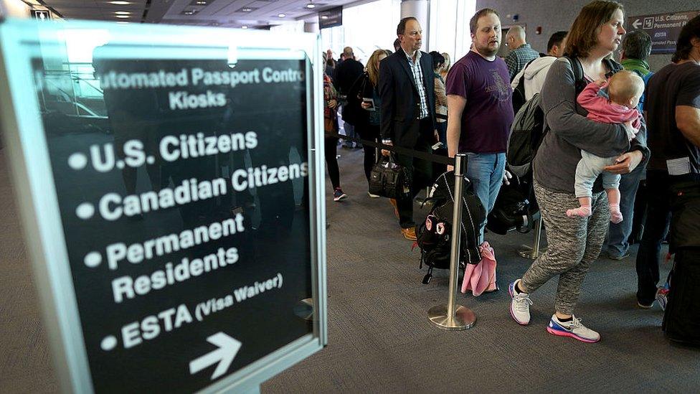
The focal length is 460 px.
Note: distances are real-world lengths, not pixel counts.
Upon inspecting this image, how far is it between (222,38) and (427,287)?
2524 millimetres

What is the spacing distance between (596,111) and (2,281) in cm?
379

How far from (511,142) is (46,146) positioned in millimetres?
2494

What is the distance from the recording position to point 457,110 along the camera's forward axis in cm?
278

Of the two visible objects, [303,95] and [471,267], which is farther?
[471,267]

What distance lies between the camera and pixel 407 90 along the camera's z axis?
143 inches

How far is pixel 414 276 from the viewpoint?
3.29 m

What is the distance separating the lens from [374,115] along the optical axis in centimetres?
475

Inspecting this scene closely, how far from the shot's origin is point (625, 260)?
354 cm

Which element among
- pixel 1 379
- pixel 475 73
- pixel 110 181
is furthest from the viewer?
pixel 475 73

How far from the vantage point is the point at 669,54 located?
5.42 m

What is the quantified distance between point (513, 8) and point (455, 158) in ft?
21.8

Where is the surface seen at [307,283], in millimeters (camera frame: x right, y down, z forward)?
(-115, 233, 1235)

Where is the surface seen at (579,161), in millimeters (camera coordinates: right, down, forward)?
(1068, -167, 2121)

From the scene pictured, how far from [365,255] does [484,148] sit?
1.34 meters

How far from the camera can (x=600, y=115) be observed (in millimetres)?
2006

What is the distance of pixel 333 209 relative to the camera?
489 cm

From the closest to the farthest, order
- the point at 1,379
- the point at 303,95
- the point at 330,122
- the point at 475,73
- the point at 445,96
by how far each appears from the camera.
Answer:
1. the point at 303,95
2. the point at 1,379
3. the point at 475,73
4. the point at 445,96
5. the point at 330,122

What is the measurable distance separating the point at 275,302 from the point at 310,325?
148 millimetres

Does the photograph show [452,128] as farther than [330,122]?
No

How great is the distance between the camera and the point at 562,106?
6.81ft

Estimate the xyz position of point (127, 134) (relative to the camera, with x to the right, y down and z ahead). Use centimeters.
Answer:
(-41, -12, 84)

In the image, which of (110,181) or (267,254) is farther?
(267,254)
